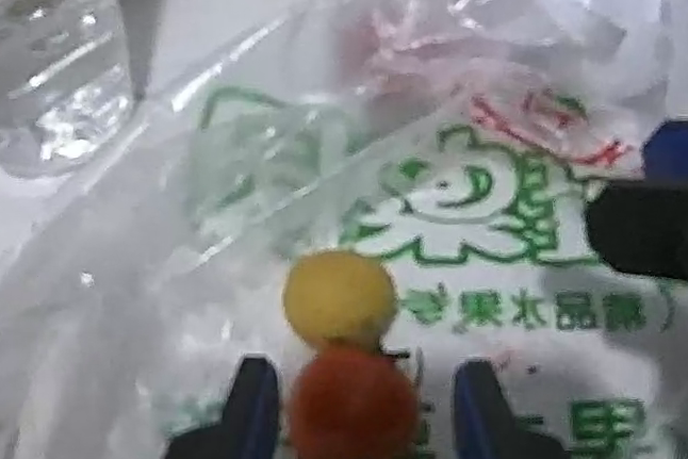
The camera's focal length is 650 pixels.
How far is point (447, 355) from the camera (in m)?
0.157
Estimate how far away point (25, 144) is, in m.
0.194
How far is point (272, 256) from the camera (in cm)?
17.0
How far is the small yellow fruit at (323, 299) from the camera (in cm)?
15.4
